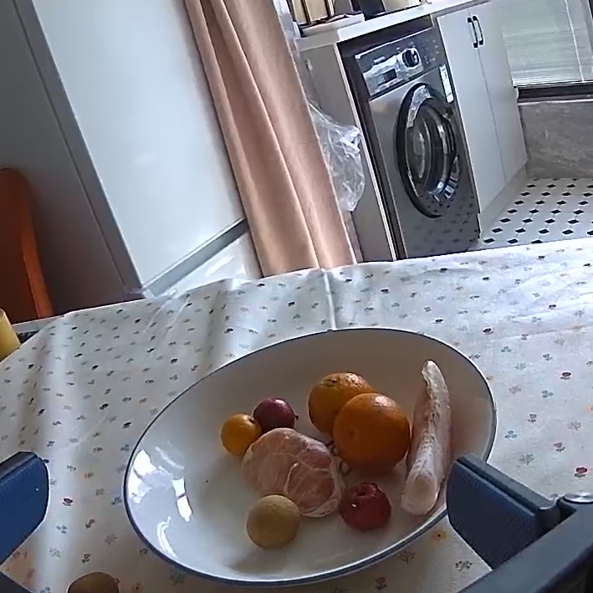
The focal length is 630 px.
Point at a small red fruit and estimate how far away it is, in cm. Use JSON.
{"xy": [362, 509], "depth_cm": 28.9}
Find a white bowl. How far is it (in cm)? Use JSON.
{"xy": [186, 494], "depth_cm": 35.4}
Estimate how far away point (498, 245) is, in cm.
214.6
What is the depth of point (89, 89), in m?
1.070
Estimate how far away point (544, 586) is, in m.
0.064
